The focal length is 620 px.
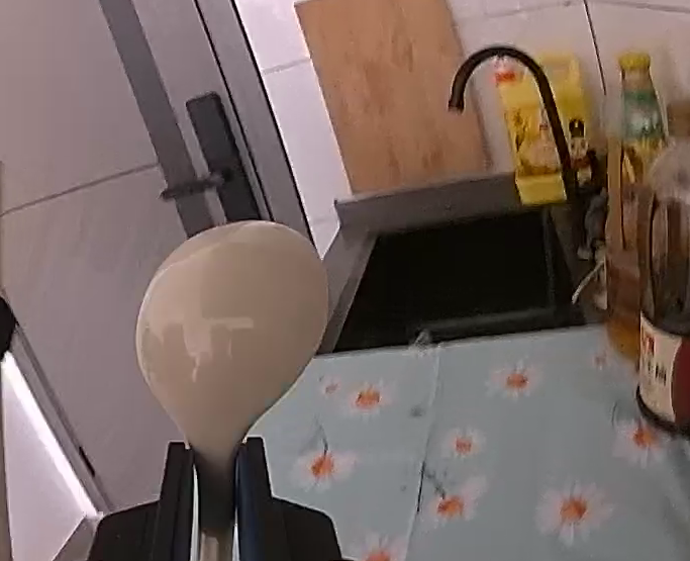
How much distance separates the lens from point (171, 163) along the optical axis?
1.224 m

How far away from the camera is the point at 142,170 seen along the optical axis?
124.5 cm

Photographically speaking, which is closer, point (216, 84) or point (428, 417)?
point (428, 417)

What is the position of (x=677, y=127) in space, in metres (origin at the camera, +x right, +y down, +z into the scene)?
(0.249, -0.111, 0.400)

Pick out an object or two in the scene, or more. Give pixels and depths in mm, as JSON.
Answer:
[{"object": "wooden cutting board", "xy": [388, 83], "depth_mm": 1038}, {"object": "white ceramic spoon", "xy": [232, 326], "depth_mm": 121}, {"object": "floral blue cloth", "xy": [500, 447], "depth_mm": 521}, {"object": "black sink", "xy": [459, 274], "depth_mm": 1087}, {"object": "faucet", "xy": [549, 98], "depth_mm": 865}]

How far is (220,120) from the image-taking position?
3.780ft

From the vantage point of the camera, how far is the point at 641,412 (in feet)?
1.647

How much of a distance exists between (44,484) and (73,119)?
1108 millimetres

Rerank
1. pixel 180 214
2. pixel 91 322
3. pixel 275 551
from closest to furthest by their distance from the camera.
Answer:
pixel 275 551 < pixel 180 214 < pixel 91 322

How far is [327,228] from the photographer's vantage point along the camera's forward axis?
47.74 inches

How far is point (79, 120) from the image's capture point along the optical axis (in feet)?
3.996

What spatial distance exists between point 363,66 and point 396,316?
0.441m

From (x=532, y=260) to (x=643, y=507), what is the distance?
2.222ft

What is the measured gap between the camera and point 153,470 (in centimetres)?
164.7

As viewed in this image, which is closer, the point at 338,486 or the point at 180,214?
the point at 338,486

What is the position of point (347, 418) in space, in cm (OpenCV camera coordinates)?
(0.4, 13.8, 61.5)

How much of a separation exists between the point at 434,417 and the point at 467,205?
57.5cm

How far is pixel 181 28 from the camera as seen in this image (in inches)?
42.98
